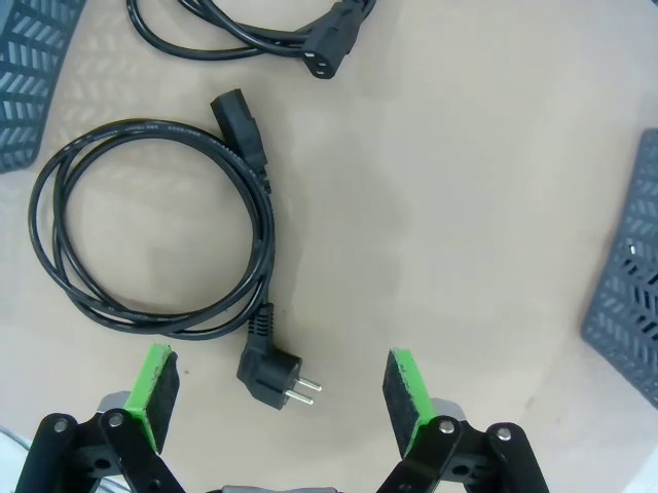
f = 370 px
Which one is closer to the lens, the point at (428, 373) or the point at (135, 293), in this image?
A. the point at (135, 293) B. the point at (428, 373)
A

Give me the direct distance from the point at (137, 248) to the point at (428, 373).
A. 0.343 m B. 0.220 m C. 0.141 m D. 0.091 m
B

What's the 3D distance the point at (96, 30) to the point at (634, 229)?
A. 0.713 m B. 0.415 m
B

